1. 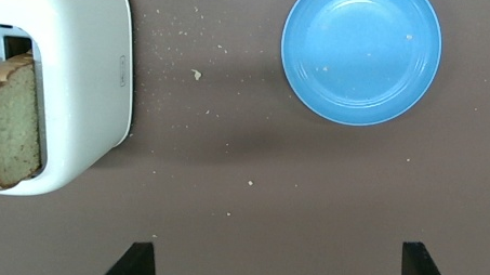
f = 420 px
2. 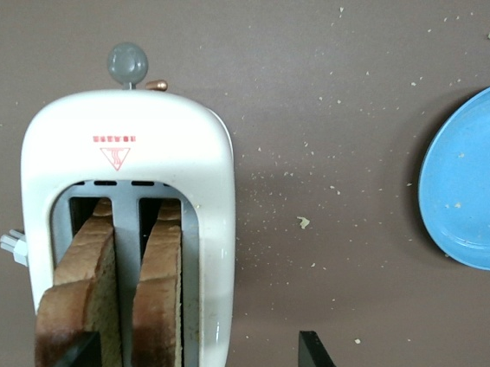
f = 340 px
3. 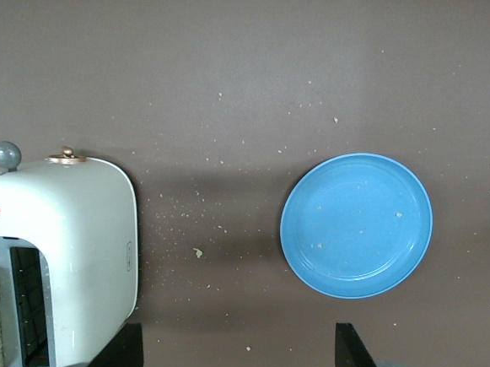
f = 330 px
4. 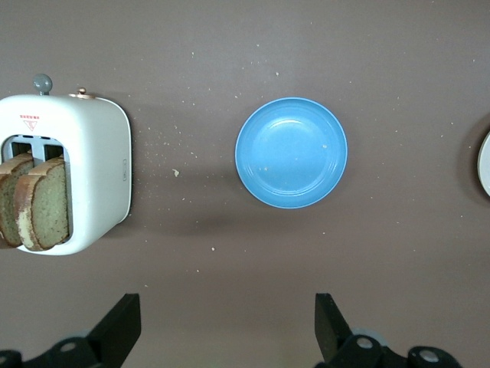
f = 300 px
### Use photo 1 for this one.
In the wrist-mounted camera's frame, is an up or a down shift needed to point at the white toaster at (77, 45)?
Direction: up.

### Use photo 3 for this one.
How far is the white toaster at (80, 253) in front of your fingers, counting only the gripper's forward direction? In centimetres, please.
I'd say 13.2 cm.

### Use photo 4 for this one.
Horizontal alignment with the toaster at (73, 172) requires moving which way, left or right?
I'd say left.

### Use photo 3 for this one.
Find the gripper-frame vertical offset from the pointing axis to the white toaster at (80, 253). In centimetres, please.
Offset is 0.8 cm up.

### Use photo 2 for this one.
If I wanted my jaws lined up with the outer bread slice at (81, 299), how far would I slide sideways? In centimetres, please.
5.3 cm to the left.

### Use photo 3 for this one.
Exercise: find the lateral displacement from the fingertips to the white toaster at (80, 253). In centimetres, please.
Roughly 15.4 cm to the left.

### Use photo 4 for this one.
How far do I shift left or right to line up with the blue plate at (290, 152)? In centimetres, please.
About 8.9 cm to the right, I think.

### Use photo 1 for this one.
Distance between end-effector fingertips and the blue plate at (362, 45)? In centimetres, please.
Estimated at 40.1 cm.

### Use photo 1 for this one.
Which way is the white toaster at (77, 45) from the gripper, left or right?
Left, as far as I can tell.

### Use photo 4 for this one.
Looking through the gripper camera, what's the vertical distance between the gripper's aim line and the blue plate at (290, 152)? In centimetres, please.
That's 9.3 cm up, gripper frame.

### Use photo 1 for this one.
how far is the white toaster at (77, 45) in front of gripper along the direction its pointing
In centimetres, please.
I'd say 24.1 cm.

